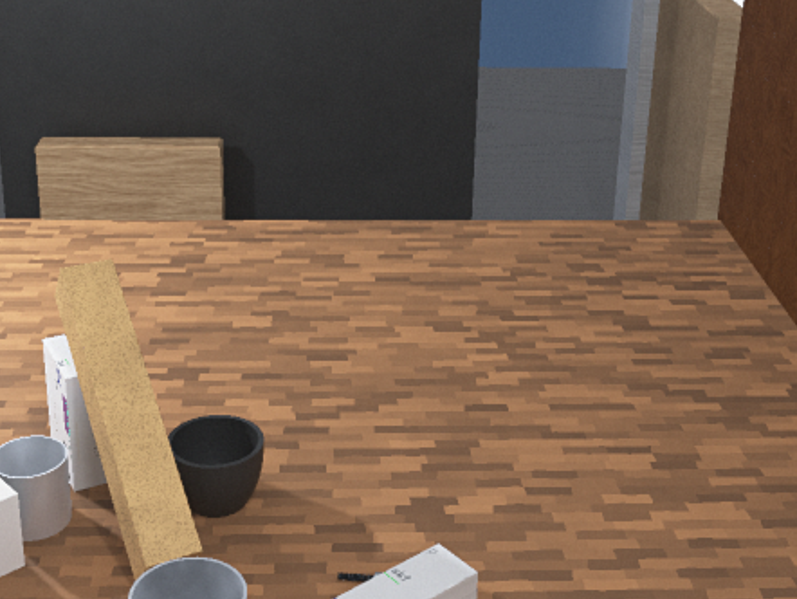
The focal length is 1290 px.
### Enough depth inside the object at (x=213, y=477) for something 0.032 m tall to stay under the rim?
yes

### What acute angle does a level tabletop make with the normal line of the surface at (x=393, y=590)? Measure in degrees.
90

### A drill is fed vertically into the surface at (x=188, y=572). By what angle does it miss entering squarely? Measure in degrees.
90

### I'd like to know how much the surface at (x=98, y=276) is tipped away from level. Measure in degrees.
37

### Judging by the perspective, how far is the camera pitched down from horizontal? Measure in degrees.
27

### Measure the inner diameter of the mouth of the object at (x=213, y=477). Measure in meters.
0.067

